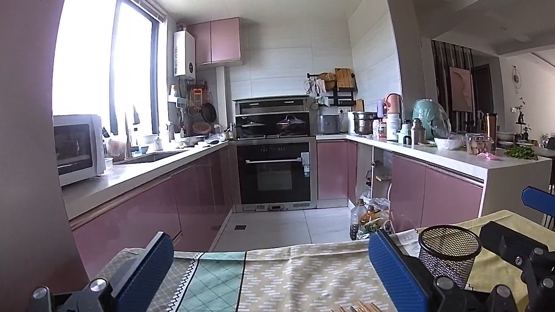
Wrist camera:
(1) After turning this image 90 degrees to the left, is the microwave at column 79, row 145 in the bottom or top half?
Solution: bottom
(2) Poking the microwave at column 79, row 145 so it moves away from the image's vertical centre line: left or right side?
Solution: right
